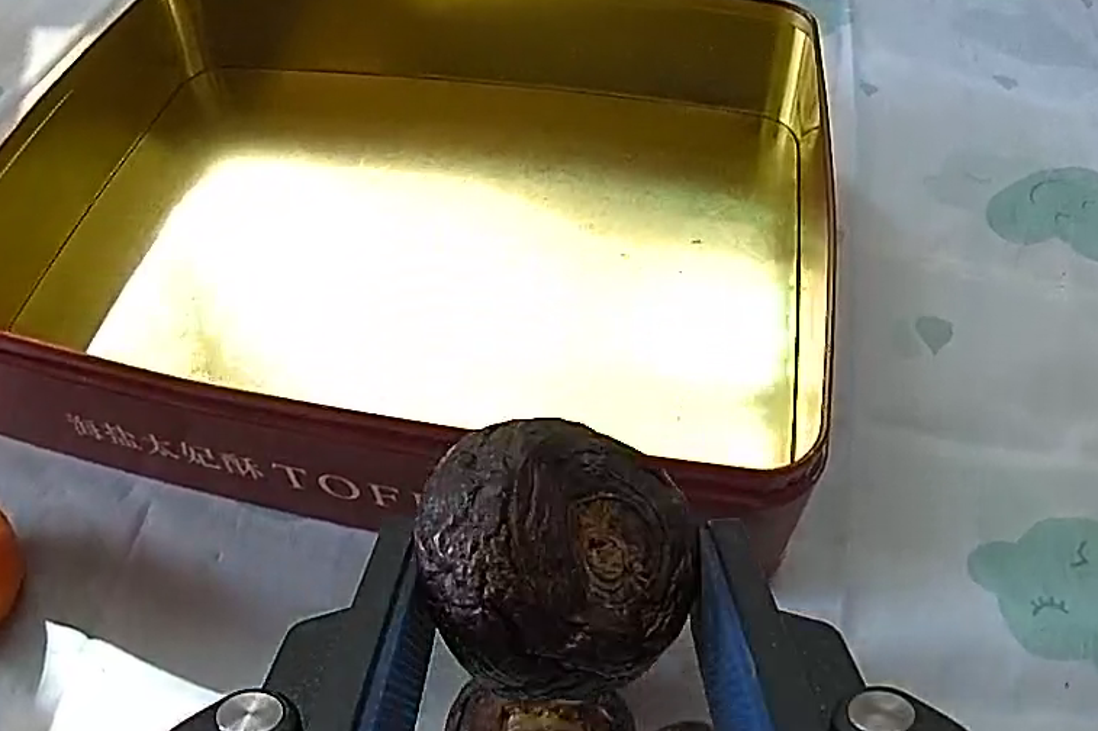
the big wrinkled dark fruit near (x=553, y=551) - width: 35 mm
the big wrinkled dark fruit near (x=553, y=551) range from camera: 103 mm
